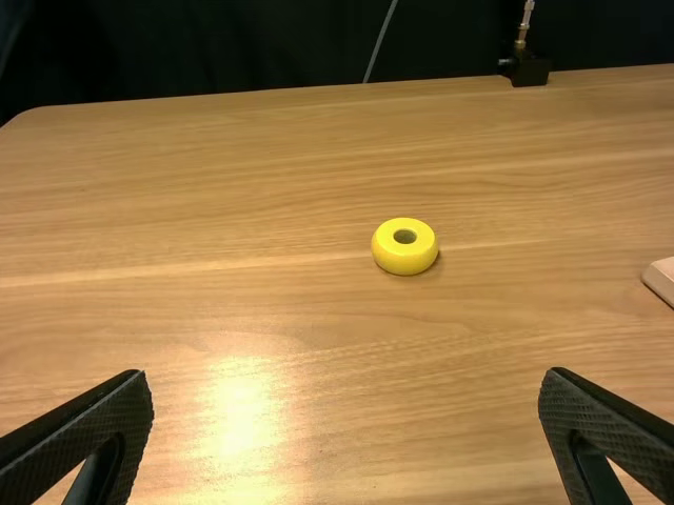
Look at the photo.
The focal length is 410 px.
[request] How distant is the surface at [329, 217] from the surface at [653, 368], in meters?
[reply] around 0.241 m
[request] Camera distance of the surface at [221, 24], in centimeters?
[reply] around 64.5 cm
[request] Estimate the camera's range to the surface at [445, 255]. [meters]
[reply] around 0.310 m
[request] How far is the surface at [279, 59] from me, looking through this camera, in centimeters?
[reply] around 68.2 cm
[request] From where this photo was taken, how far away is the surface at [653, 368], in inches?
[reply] around 9.1 in
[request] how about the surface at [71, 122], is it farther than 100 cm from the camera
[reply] nope
